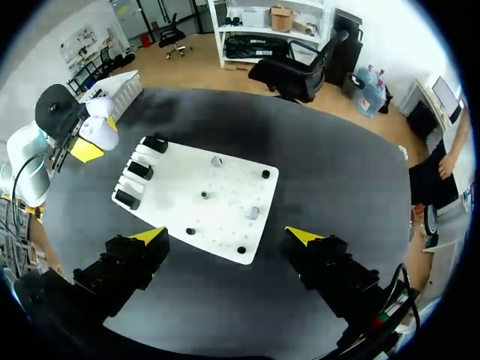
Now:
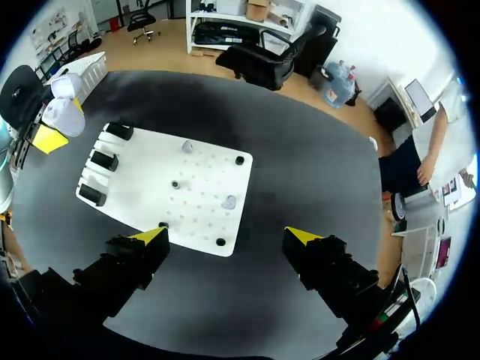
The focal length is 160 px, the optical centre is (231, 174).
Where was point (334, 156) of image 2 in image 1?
[362, 168]
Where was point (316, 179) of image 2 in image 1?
[343, 192]
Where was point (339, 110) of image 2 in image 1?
[373, 119]
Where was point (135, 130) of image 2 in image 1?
[169, 144]
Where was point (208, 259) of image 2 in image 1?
[229, 265]
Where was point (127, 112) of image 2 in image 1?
[162, 127]
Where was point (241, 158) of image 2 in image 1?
[267, 172]
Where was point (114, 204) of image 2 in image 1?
[147, 209]
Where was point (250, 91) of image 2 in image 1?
[277, 106]
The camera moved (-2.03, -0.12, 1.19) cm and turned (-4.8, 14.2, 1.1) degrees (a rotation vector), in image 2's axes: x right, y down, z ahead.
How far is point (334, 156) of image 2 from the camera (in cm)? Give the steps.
Match in image 1: (362, 168)
Lens distortion: too large to triangulate
Depth by eye ≈ 28.6 cm
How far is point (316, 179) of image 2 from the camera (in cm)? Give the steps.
Match in image 1: (343, 192)
Lens distortion: too large to triangulate
Depth by eye ≈ 26.0 cm
